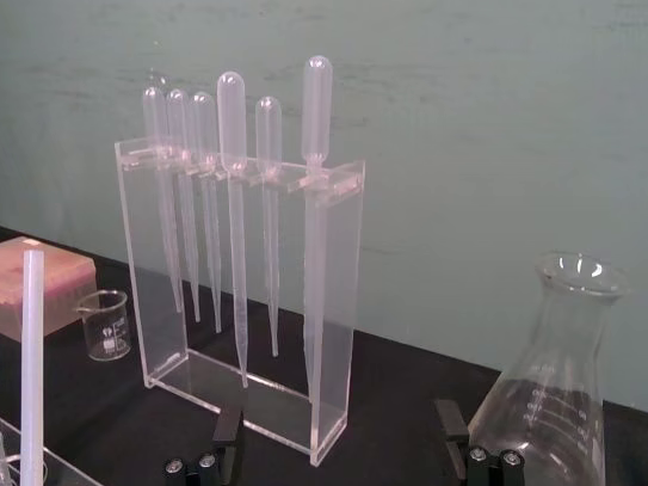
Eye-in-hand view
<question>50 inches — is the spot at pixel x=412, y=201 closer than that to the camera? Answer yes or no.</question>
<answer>Yes.</answer>
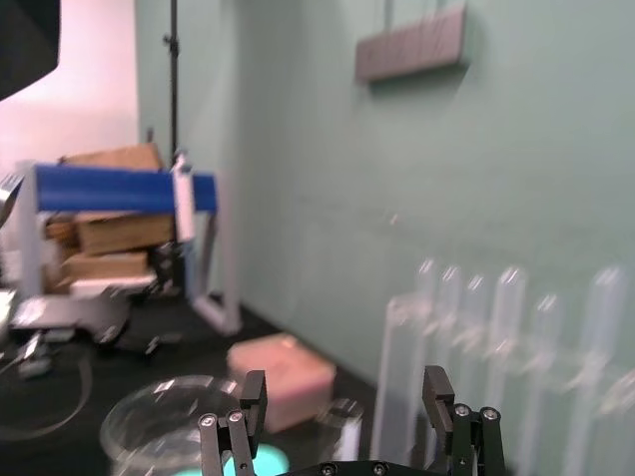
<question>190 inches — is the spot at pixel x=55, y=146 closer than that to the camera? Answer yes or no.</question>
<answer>Yes.</answer>
